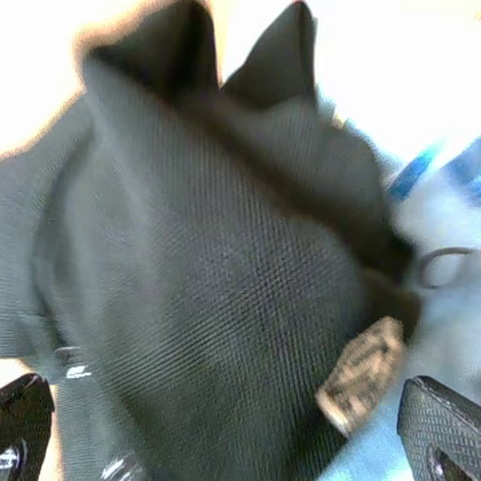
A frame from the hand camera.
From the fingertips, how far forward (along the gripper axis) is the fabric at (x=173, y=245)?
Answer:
26 mm
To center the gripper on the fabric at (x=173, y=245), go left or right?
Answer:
left
